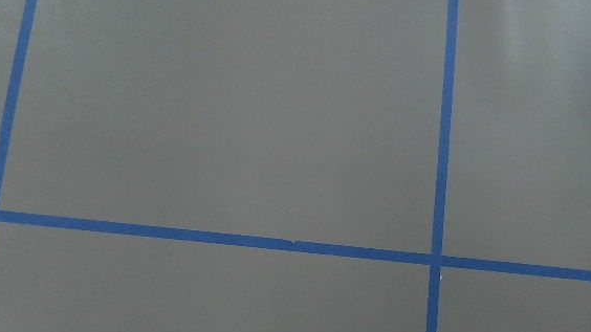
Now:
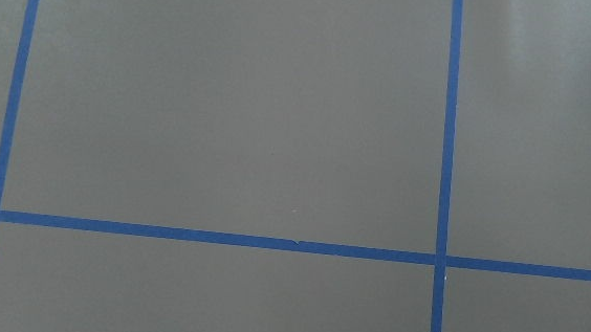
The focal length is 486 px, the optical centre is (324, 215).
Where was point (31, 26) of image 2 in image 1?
[29, 27]
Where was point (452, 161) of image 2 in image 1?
[448, 162]
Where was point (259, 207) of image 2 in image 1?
[256, 208]
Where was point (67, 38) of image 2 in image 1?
[65, 39]
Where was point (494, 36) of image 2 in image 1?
[489, 37]
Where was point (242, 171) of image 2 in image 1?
[239, 171]
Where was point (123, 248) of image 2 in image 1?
[120, 248]
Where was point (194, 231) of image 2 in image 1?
[191, 231]
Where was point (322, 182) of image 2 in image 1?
[318, 183]
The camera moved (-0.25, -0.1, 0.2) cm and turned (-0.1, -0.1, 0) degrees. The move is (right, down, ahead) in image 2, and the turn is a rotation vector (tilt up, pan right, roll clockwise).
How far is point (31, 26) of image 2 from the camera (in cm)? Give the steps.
Same point in image 1: (29, 27)
Lens distortion: small
Without the rotation = (29, 27) rotated by (0.1, 0.1, 0) degrees = (30, 26)
Shift in x = 30 - 31 = -1 px, too small to triangulate
Depth ≈ 45.0 cm
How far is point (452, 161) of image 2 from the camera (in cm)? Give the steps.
Same point in image 1: (448, 162)
Lens distortion: small
Without the rotation = (448, 162) rotated by (0.1, 0.1, 0) degrees = (449, 161)
Shift in x = 449 - 452 = -3 px, too small to triangulate
Depth ≈ 45.9 cm
